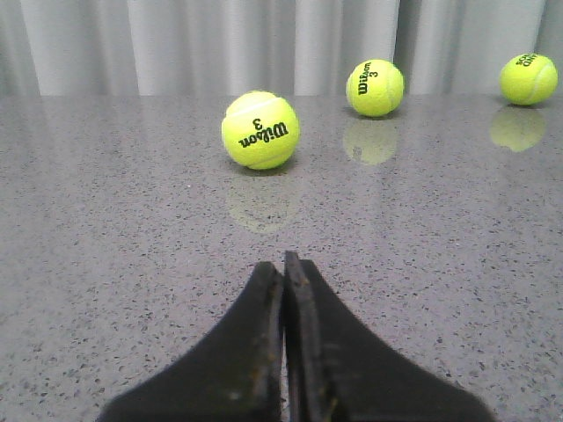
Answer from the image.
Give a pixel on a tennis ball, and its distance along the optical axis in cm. (x=260, y=130), 35.1cm
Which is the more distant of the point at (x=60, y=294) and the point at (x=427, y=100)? point at (x=427, y=100)
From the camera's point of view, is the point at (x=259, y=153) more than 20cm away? yes
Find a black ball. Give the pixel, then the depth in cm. no black ball in this image
